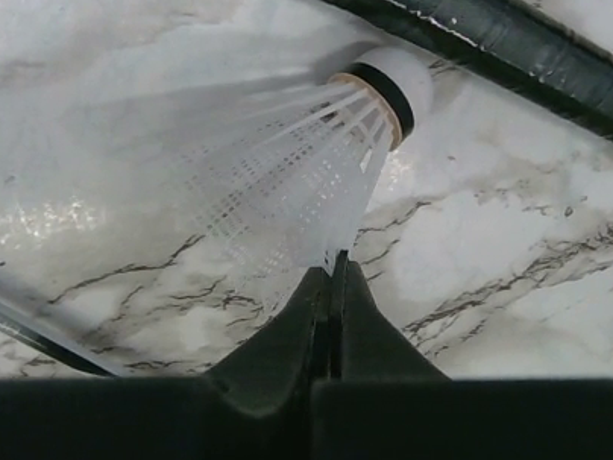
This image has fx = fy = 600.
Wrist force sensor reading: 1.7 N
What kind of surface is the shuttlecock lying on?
A white marble-patterned surface
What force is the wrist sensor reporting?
The wrist sensor is reporting a force of 1.7 N.
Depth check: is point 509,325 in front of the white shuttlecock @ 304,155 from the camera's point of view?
no
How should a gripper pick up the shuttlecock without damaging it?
Grip it gently by its firm rounded base rather than squeezing the thin skirt.
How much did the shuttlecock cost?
Can't tell from the photo
